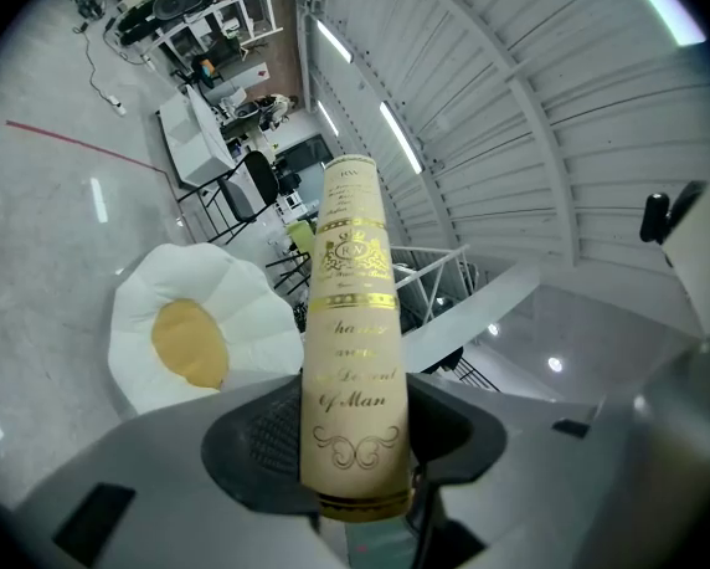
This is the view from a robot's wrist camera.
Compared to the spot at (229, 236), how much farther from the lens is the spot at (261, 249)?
3.0 ft
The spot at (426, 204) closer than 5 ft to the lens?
nope
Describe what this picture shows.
A gripper holds a cream book with gold decoration on its spine, in a large white room with chairs, tables and a white flower-shaped cushion with a yellow centre.
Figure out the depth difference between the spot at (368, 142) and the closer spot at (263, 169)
9.8 ft
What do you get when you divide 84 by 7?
Twelve
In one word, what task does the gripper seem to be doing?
Holding
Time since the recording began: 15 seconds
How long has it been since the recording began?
It has been 15 seconds since the recording began.
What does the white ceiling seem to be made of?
Ribbed metal panels
